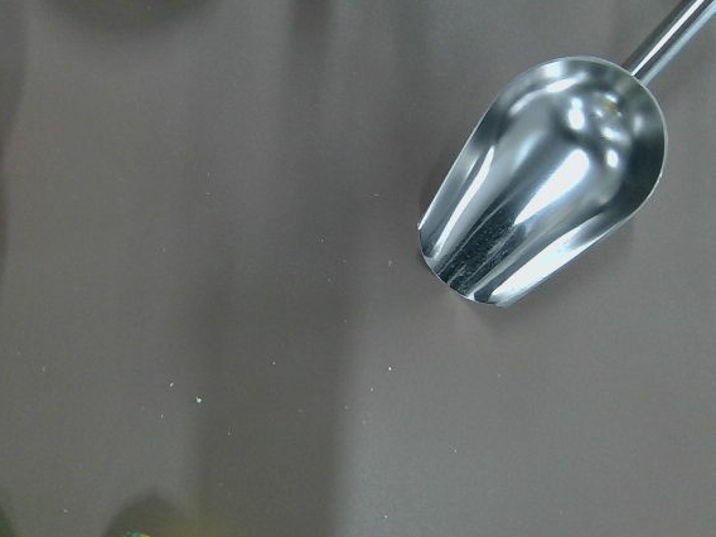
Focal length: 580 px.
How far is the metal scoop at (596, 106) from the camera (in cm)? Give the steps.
Actual size ≈ 8.2 cm
Endpoints: (550, 60), (661, 171)
Size in pixels = √((661 − 550)² + (171 − 60)²) = 157 px
Distance = focal length × actual size / size in pixels = 580 × 8.2 / 157 = 30.3 cm
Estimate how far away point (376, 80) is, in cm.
35.8
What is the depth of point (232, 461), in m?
0.350
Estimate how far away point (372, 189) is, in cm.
35.4
